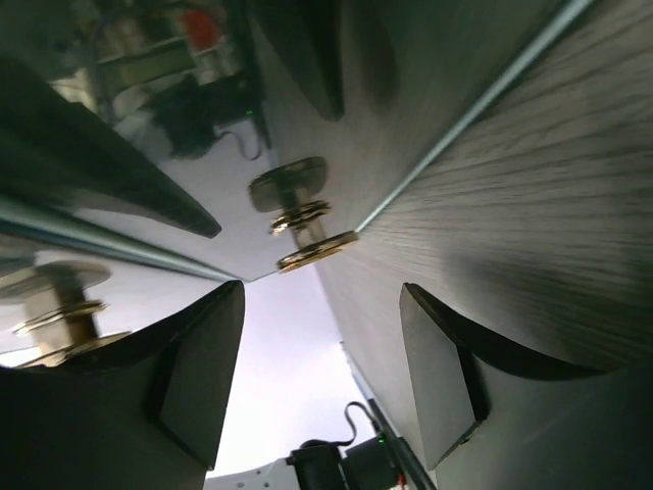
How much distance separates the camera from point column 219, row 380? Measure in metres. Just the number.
0.120

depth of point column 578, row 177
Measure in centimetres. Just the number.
7.1

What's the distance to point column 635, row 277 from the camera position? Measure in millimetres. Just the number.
68

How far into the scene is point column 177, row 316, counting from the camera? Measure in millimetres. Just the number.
107

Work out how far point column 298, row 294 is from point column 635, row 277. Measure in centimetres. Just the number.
72.4

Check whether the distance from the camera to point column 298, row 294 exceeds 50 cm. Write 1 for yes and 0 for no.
1

